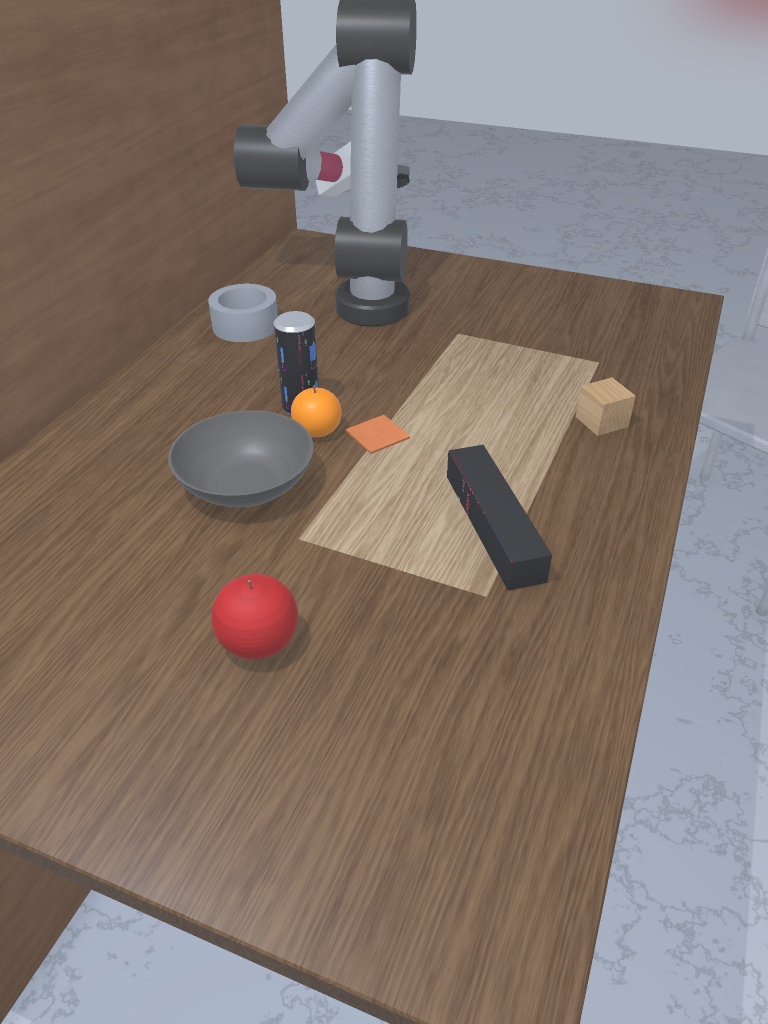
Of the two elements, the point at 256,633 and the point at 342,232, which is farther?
the point at 342,232

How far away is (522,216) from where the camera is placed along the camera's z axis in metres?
4.018

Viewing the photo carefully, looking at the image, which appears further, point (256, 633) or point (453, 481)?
point (453, 481)

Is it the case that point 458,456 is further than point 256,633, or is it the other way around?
point 458,456

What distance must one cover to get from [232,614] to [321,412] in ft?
1.209

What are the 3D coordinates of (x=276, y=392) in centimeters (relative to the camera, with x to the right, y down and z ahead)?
(-15.3, -17.0, 117.3)

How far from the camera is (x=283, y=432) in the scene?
1.038 metres

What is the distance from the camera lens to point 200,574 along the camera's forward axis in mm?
894

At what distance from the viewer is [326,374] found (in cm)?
120.9

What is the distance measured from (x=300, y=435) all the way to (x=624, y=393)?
42.5 cm

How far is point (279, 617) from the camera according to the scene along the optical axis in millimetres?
765

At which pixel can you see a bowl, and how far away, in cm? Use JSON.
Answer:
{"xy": [241, 457], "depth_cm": 104.4}

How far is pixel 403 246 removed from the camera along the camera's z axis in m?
1.282

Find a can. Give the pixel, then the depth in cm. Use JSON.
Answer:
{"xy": [295, 355], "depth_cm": 106.0}

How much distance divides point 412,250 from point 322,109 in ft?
1.233

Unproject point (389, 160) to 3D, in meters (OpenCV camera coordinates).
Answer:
(0.008, -0.520, 1.217)

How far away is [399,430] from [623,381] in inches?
13.77

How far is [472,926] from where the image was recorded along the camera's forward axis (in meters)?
0.611

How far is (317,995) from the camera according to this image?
1.381m
